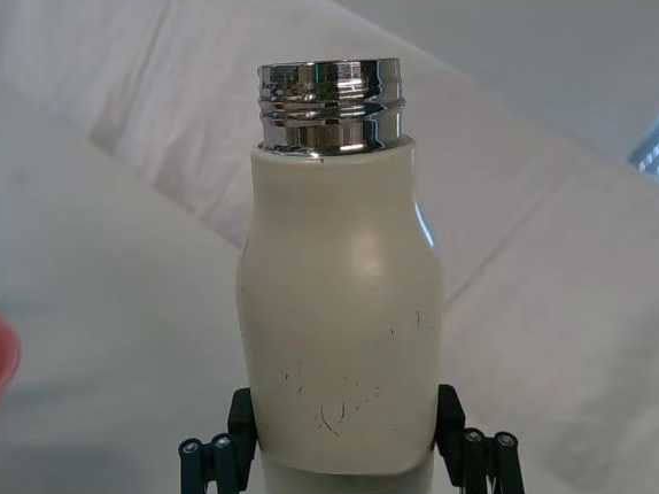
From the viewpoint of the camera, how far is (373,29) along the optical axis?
0.54 m

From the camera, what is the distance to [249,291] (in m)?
0.13

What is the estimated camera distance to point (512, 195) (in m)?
0.50

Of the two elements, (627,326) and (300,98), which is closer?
(300,98)

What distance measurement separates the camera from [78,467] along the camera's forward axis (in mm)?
245

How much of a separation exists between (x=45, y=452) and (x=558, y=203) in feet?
1.63

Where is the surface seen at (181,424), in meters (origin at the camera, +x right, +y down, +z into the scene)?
(-0.100, 0.120, 0.302)

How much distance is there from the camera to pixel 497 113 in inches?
19.48

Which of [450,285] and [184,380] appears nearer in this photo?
[184,380]

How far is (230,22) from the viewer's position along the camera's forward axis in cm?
59.1

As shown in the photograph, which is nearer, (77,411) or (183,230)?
(77,411)

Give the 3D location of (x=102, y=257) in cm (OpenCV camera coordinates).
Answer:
(-21.3, 1.0, 42.1)

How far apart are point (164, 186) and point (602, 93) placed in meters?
0.64

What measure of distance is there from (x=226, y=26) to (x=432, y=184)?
0.34 metres

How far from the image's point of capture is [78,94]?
2.270ft

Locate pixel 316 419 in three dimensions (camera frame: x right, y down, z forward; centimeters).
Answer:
(-0.4, 5.3, 13.7)

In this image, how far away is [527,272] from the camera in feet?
1.66

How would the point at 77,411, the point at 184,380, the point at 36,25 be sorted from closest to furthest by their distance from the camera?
the point at 77,411 → the point at 184,380 → the point at 36,25

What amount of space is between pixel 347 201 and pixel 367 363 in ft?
0.15

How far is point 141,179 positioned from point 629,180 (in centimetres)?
58.4

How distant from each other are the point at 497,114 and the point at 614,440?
39.5 centimetres

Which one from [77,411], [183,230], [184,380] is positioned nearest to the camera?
[77,411]

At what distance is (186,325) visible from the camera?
1.297ft
